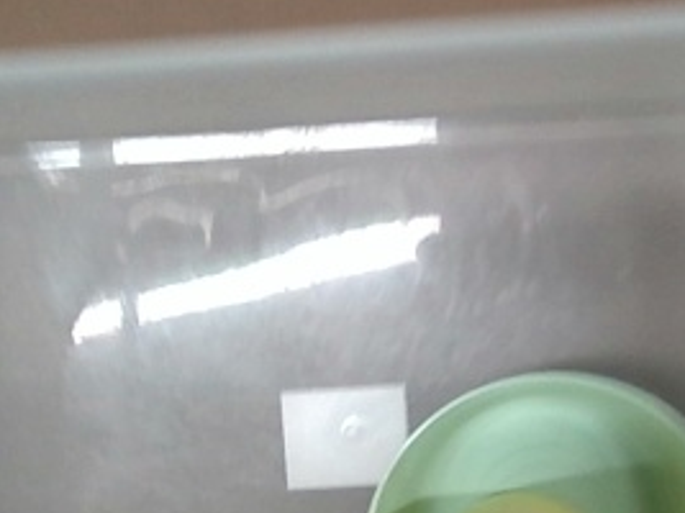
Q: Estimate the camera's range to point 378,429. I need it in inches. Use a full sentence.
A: Point 378,429 has a depth from the camera of 14.3 inches.
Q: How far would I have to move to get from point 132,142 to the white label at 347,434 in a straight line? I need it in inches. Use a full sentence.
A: Point 132,142 and the white label at 347,434 are 5.1 inches apart.
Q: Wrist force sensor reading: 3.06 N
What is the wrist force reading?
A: The wrist force sensor reads 3.06 N.
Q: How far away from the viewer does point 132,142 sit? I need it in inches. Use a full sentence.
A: The distance from the camera to point 132,142 is 14.8 inches.
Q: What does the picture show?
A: A shiny grey surface with bright reflections, a small white square, and part of a light green round dish with something yellow in it.
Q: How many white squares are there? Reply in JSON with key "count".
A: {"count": 1}
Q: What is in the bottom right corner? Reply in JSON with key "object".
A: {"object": "light green round dish"}
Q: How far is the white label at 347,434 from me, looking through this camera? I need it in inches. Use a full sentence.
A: The distance from the camera to the white label at 347,434 is 14.4 inches.
